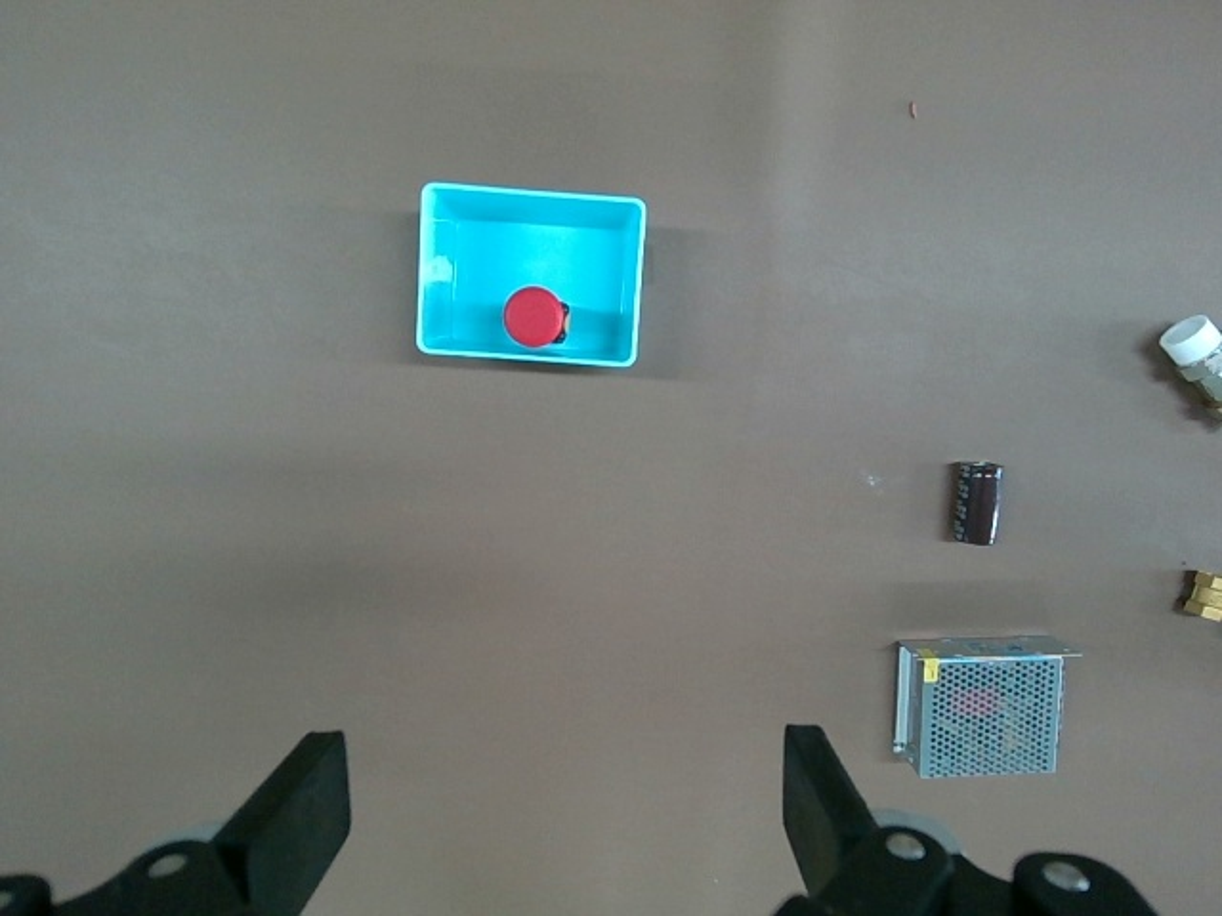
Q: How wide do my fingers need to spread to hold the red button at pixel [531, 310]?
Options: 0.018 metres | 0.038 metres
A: 0.038 metres
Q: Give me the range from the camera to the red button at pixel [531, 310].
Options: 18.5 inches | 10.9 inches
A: 18.5 inches
